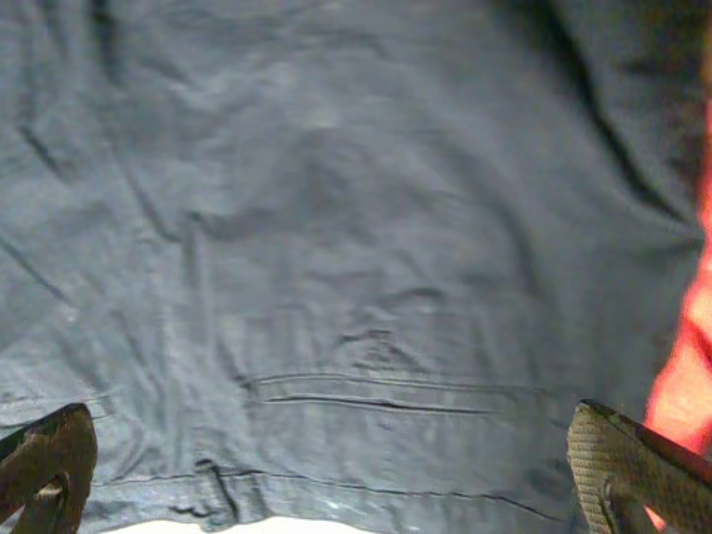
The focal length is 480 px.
Q1. Is it the case that the point at column 241, row 202 lies farther from the camera than the point at column 152, row 490? Answer in JSON.
A1. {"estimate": false}

Q2. What's the z-distance of the point at column 134, row 177 from the camera, in centimeters? Answer in JSON.
A2. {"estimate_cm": 24.1}

Q3. What is the distance between the camera and the point at column 610, row 134, in centimeters? Answer in JSON.
A3. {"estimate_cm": 20.0}

